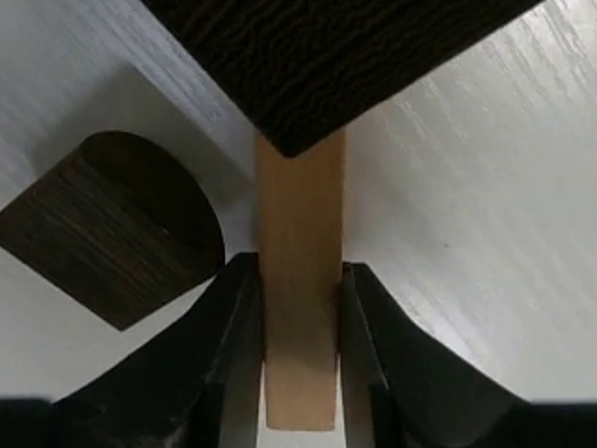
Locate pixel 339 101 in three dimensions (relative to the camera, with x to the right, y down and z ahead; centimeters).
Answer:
(0.4, -1.2, 6.8)

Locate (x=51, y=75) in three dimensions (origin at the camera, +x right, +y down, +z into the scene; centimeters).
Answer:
(-4.6, -2.8, 13.4)

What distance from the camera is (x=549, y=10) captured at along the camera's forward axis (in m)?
0.12

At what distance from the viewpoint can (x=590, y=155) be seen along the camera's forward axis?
0.14 meters

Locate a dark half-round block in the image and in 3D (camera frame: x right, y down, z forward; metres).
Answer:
(114, 229), at (-0.033, 0.001, 0.133)

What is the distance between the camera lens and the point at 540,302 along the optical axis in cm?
16.2

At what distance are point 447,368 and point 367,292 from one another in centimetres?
3.2

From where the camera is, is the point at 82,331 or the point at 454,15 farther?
the point at 82,331

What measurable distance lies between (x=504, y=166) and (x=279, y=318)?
0.171 feet

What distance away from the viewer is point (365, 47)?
0.07 m

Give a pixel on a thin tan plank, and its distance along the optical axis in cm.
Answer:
(302,197), 12.4 cm

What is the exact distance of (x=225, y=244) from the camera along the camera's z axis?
156 millimetres

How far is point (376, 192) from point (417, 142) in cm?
1.4

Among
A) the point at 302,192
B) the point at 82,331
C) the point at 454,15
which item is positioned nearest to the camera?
the point at 454,15

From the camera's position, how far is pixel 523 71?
0.13 m

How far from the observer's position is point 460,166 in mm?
141

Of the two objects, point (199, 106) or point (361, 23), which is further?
point (199, 106)

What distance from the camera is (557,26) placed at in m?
0.12

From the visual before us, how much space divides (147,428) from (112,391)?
1.4cm
